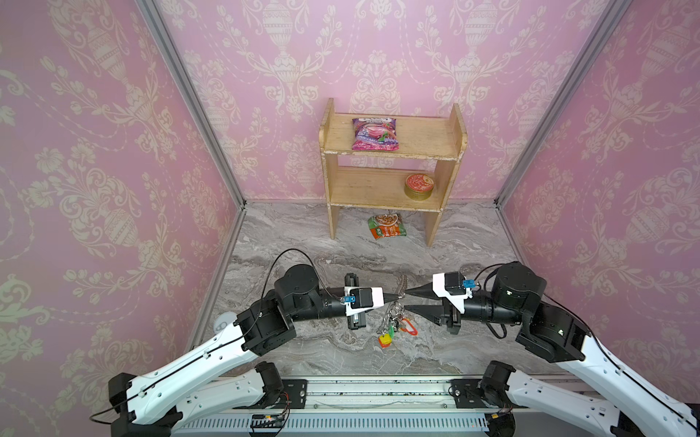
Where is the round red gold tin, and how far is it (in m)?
(417, 187), 0.930 m
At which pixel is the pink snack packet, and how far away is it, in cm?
(370, 134), 76.9 cm
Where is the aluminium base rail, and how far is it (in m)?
(493, 406), 0.713 m
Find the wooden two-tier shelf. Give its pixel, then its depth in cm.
(442, 138), 80.6 cm
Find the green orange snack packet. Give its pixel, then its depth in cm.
(382, 225), 112.2 cm
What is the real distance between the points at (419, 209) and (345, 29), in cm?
57.9
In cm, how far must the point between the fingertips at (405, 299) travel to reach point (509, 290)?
19.1
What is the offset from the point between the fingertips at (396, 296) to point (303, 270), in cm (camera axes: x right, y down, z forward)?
-16.9, -6.7, -8.7
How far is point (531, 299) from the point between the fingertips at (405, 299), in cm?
21.6
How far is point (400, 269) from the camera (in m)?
1.010
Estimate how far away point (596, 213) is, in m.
0.780
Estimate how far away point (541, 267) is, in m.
1.002
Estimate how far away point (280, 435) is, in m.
0.690
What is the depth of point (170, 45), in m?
0.777
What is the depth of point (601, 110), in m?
0.769
